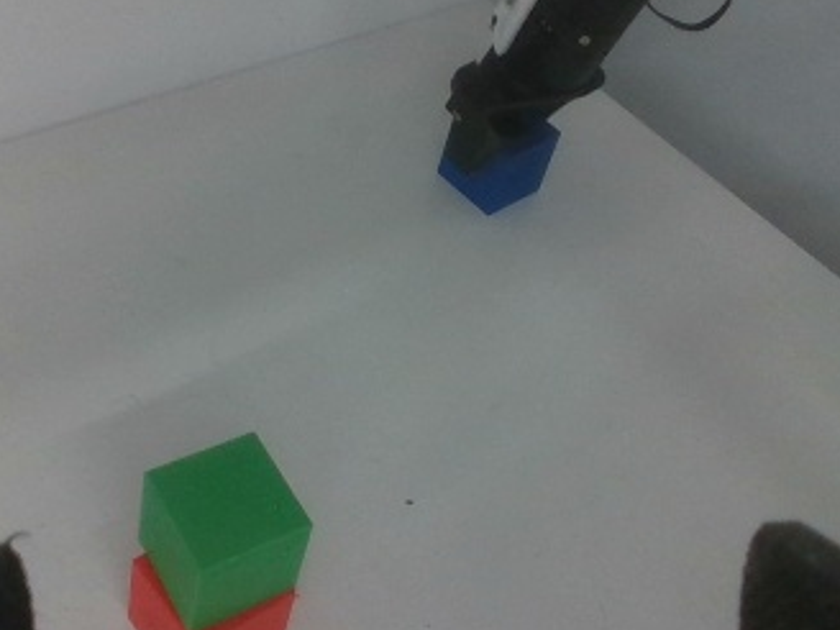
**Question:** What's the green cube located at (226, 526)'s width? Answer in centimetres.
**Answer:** 6.2 cm, roughly.

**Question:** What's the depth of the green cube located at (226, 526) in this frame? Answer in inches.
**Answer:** The camera is 16.9 in from the green cube located at (226, 526).

